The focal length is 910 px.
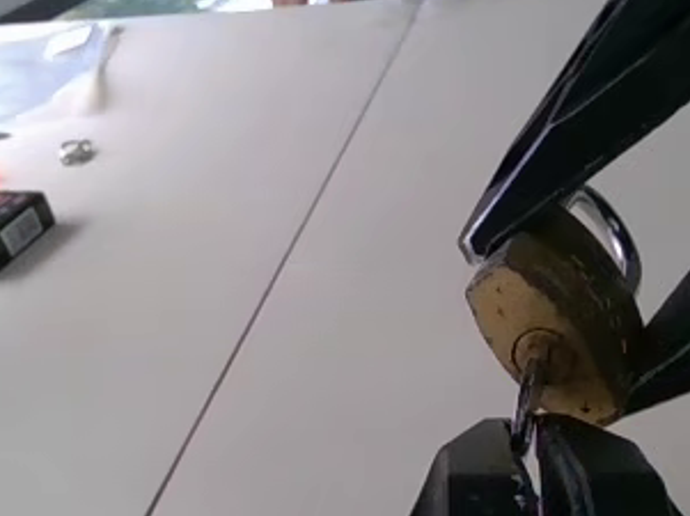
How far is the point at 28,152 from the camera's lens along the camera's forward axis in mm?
503

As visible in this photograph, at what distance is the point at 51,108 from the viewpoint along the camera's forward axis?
21.74 inches

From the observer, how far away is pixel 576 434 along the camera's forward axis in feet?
0.270

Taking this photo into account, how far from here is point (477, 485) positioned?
74mm

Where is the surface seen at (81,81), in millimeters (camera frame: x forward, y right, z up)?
(578, -157, 104)

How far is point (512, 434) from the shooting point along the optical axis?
88 mm

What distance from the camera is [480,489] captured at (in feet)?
0.240

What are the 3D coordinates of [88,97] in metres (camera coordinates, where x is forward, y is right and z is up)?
(0.558, -0.148, 0.091)

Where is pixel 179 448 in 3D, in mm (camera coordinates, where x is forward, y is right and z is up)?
(270, -49, -57)

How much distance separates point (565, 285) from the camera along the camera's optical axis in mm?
108

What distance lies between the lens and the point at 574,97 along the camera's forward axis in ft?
0.333

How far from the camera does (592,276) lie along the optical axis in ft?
0.366
